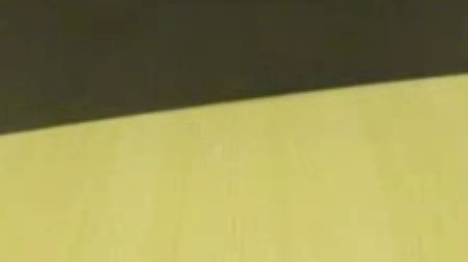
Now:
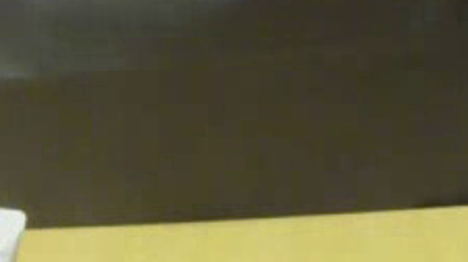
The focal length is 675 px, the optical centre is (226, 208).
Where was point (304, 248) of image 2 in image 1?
[386, 122]
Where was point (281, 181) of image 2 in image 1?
[350, 57]
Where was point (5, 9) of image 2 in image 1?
out of view
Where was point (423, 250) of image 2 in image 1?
out of view
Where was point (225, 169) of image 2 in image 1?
[294, 48]
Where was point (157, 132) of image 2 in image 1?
[223, 15]
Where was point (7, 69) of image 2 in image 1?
out of view
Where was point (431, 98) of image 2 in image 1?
out of view
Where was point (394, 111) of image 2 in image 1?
out of view
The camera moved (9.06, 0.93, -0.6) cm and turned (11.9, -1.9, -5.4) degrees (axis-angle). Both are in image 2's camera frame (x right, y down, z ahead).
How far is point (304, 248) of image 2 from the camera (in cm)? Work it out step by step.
In image 1: (386, 122)
Lens distortion: too large to triangulate
Depth by eye ≈ 56.1 cm
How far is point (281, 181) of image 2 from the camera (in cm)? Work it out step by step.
In image 1: (350, 57)
Lens distortion: too large to triangulate
Depth by eye ≈ 61.2 cm
